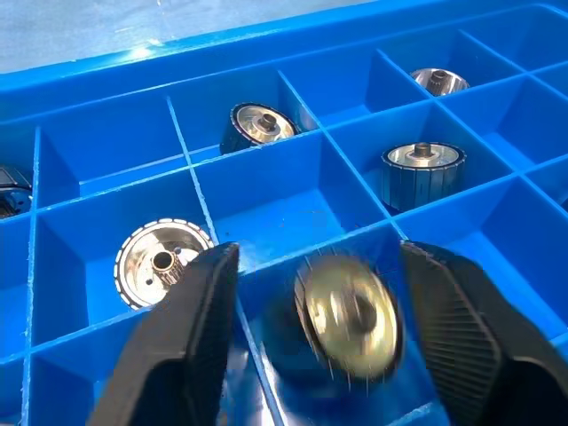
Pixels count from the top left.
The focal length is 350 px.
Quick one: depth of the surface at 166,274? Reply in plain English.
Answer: The camera is separated from the surface at 166,274 by 12.5 centimetres.
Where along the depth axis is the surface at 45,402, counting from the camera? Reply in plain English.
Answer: In this image, the depth of the surface at 45,402 is roughly 9.2 centimetres.
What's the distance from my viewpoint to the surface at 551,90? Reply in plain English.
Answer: Relative to the camera, the surface at 551,90 sits at a depth of 16.6 centimetres.
